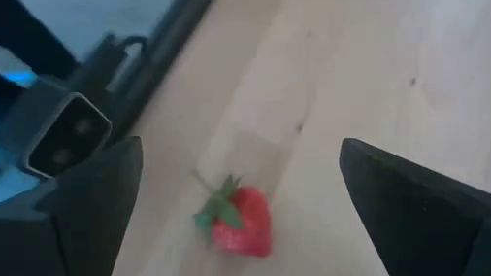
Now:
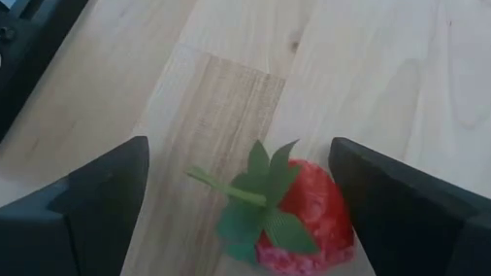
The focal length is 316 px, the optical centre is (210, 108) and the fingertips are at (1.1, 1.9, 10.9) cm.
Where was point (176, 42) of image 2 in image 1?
[221, 118]
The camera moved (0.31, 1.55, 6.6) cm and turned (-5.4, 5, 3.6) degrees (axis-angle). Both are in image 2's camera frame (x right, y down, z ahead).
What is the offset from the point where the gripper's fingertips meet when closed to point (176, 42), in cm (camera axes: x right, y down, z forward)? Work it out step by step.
In image 1: (221, 118)
Lens distortion: small
Corrected for the turn = (221, 118) rotated by (5.4, -5, -3.6) degrees = (193, 88)
Disparity in y = 88 - 42 = 46 px
Pixels from centre = 88 - 108 = -20 px
Depth = (focal length * move down - pixels from centre * move ahead) / disparity = (316 * 1.55 - (-20) * 6.6) / 46 = (489.8 - (-132)) / 46 = 621.8 / 46 = 13.5 cm
Right of the camera = (x - centre x) * depth / focal length = (176 - 210) * 13.5 / 316 = -1.5 cm
Down from the camera = (y - centre y) * depth / focal length = (42 - 108) * 13.5 / 316 = -2.8 cm
From the fingertips = (right, down, depth) - fingertips = (-1.5, -2.8, 13.5) - (1.1, 1.9, 10.9) = (-2.6, -4.7, 2.6) cm
If I closed now, would that point be between the fingertips? no
